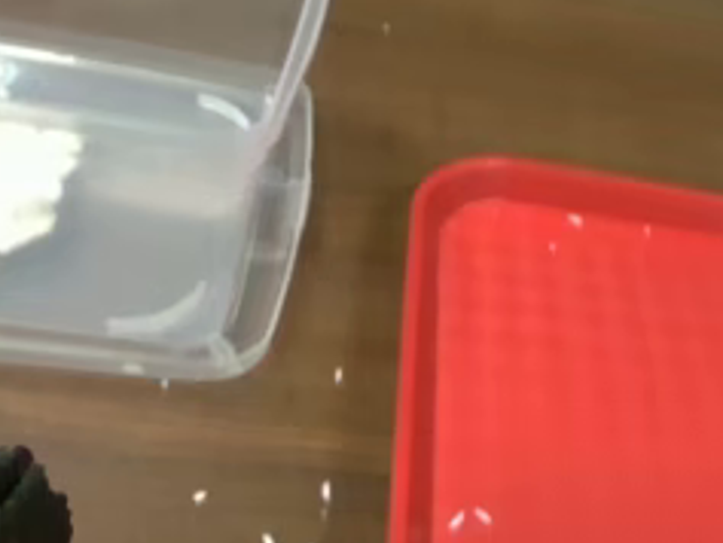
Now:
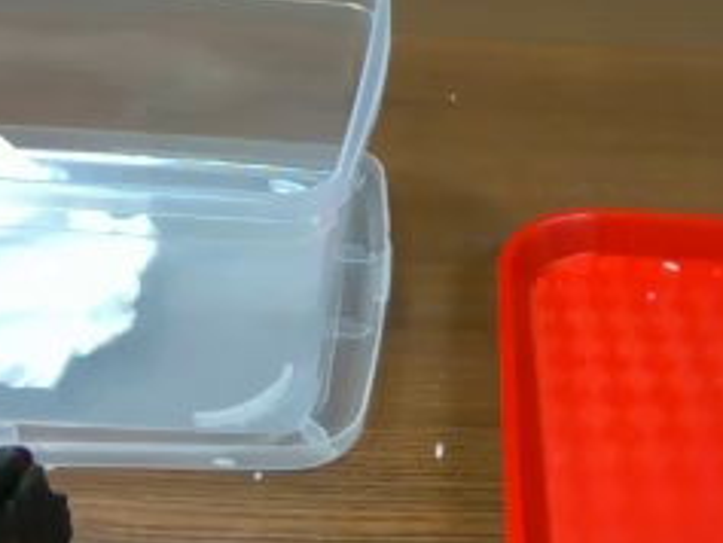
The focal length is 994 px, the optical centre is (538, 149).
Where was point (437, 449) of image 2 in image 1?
[337, 374]
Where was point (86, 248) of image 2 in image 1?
[11, 146]
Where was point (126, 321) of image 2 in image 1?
[46, 224]
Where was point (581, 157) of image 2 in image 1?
[503, 102]
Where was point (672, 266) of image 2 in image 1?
[577, 221]
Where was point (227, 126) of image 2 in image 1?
[158, 35]
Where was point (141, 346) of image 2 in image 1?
[60, 249]
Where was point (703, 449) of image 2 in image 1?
[583, 396]
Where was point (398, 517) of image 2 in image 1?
[295, 434]
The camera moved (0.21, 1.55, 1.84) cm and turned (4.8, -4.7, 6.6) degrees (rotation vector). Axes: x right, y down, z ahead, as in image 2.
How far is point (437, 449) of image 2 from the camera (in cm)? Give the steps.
In image 1: (337, 374)
Lens distortion: small
Corrected for the turn = (337, 374) rotated by (-4.8, 4.7, -6.6) degrees = (449, 477)
Disparity in y = 477 − 449 = 28 px
Pixels from centre = 477 − 149 = 328 px
Depth = (focal length × move down − pixels from centre × move ahead) ÷ disparity = (994 × 1.55 − 328 × 1.84) ÷ 28 = (1540.7 − 603.52) ÷ 28 = 937.18 ÷ 28 = 33.5 cm
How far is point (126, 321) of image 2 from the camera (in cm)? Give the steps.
In image 1: (46, 224)
Lens distortion: small
Corrected for the turn = (46, 224) rotated by (-4.8, 4.7, -6.6) degrees = (155, 355)
Disparity in y = 355 − 321 = 34 px
Pixels from centre = 355 − 149 = 206 px
Depth = (focal length × move down − pixels from centre × move ahead) ÷ disparity = (994 × 1.55 − 206 × 1.84) ÷ 34 = (1540.7 − 379.04) ÷ 34 = 1161.66 ÷ 34 = 34.2 cm
